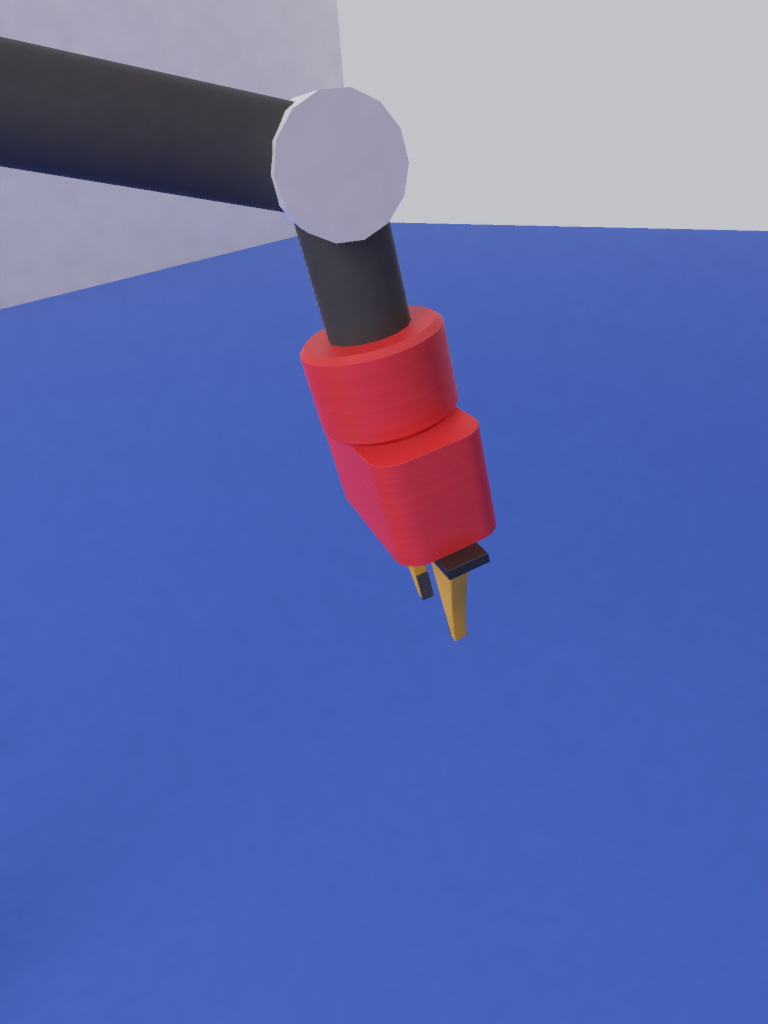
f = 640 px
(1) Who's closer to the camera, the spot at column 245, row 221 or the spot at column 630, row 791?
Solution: spot at column 630, row 791
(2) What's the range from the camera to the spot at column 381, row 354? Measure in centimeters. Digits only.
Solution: 27.5
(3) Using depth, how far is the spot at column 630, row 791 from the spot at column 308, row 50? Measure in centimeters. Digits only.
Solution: 456.6
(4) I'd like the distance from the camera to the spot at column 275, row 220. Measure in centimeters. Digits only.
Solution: 406.3
